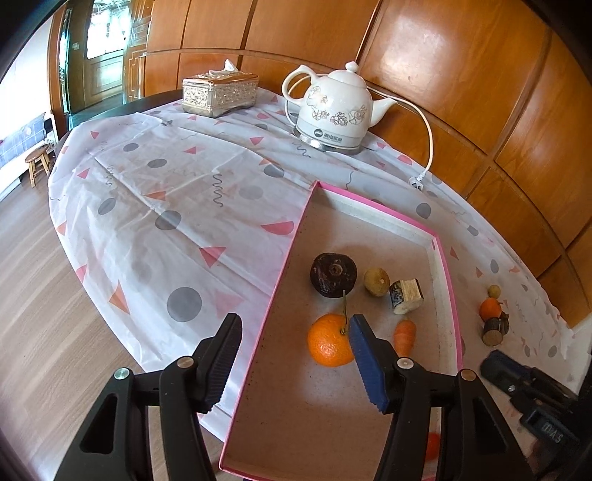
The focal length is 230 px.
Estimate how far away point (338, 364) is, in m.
0.147
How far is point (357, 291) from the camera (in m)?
0.215
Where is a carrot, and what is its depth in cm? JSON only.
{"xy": [403, 336], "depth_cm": 17.8}
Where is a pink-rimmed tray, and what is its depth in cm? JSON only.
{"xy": [305, 421], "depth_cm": 13.3}
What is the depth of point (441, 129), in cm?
38.1
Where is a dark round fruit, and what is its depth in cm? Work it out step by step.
Pixel: (333, 273)
Endpoints: (310, 272), (356, 278)
Span in pixels = sqrt((356 - 310)^2 + (278 - 272)^2) = 46 px
Real span: about 4.1 cm
Distance from the camera = focal length * real span / span in pixels = 230 * 4.1 / 46 = 20.5 cm
